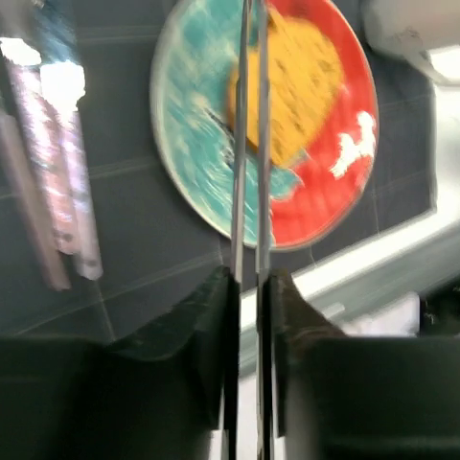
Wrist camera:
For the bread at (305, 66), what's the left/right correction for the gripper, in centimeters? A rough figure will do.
4 cm right, roughly.
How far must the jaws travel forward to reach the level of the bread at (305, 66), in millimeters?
About 214 mm along the axis.
